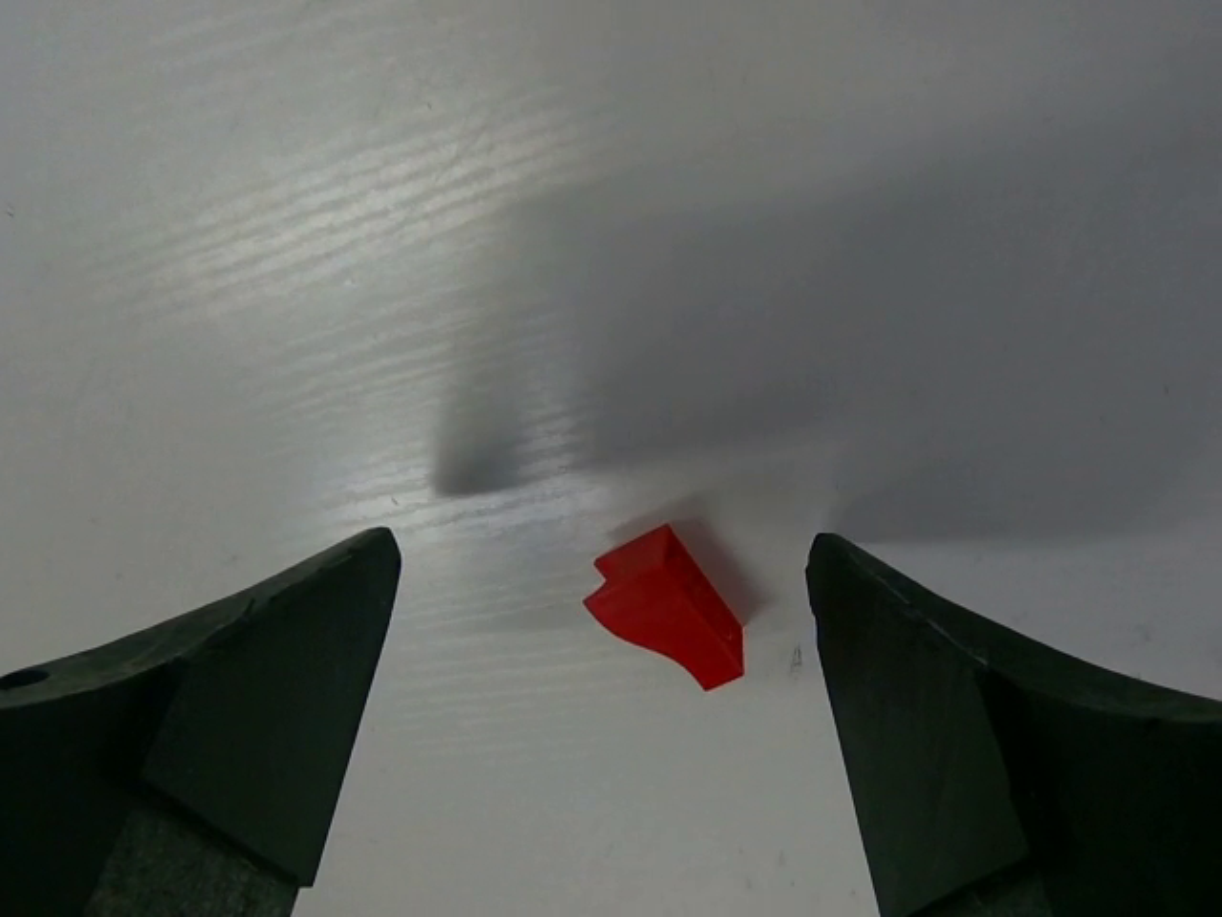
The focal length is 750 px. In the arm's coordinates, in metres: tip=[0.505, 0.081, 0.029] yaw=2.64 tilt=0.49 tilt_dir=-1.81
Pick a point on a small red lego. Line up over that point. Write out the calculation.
Small red lego: at (655, 600)
Where the gripper would land: (607, 525)
Error right in the image ≈ 0.011 m
Error up in the image ≈ -0.010 m
Image right, in the arm's axes = (cos(yaw), sin(yaw)) = (cos(2.64), sin(2.64)) = (-0.877, 0.481)
Image up, in the arm's axes = (-sin(yaw), cos(yaw)) = (-0.481, -0.877)
Move = error right × image right + error up × image up = 0.011 × (-0.877, 0.481) + (-0.010) × (-0.481, -0.877) = (-0.005, 0.014) m
Target = tip + move = (0.505, 0.081) + (-0.005, 0.014) = (0.500, 0.095) m
Distance to move = √((-0.005)² + 0.014²) = 0.015 m
Lined up before moving (within 0.02 m)? 0.015 < 0.02, so yes
